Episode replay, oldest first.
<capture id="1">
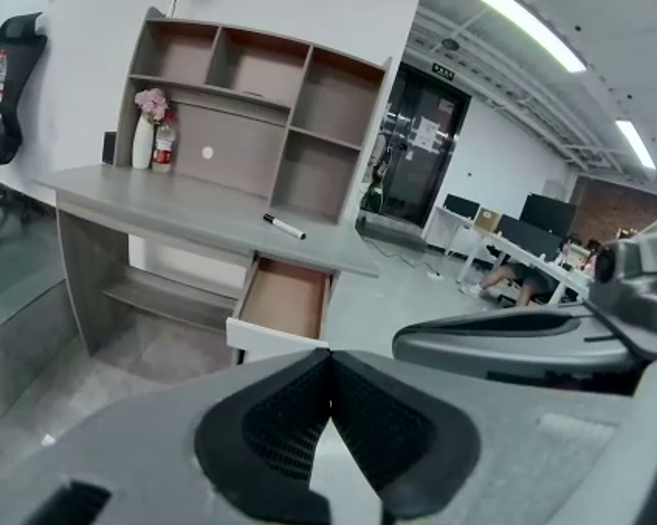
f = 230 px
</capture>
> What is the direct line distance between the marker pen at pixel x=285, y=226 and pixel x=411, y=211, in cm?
Close to 358.0 cm.
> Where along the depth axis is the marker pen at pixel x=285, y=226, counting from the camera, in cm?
60.1 cm.
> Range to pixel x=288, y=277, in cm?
Maybe 62.5 cm.
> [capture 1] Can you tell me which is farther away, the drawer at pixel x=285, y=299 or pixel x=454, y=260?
Pixel x=454, y=260 is more distant.
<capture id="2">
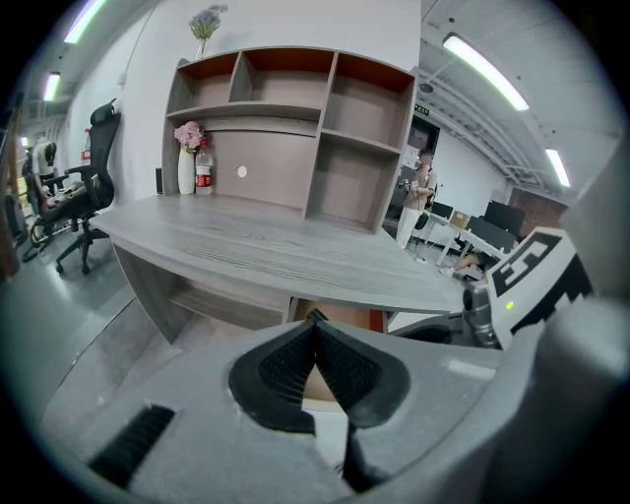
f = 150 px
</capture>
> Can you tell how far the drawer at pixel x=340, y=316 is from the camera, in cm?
30.7 cm, roughly.
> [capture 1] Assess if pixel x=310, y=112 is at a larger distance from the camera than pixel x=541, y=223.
no
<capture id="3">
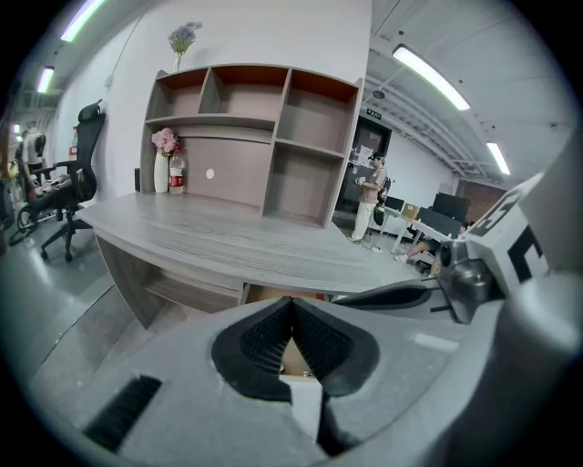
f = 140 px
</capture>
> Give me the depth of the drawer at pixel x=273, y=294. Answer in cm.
It's roughly 33.2 cm from the lens.
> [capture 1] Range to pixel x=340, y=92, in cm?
Close to 71.4 cm.
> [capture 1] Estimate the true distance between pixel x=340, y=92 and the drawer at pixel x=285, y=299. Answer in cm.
My estimate is 73.4 cm.
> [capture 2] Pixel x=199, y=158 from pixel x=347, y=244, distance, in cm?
About 66.9 cm.
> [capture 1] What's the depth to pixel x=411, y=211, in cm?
Looks like 375.4 cm.
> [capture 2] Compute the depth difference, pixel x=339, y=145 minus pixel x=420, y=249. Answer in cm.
Something like -221.4 cm.
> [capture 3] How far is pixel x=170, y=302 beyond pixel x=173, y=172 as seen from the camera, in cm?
Roughly 19.4 cm.
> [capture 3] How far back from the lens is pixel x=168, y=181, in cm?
Roughly 51.7 cm.
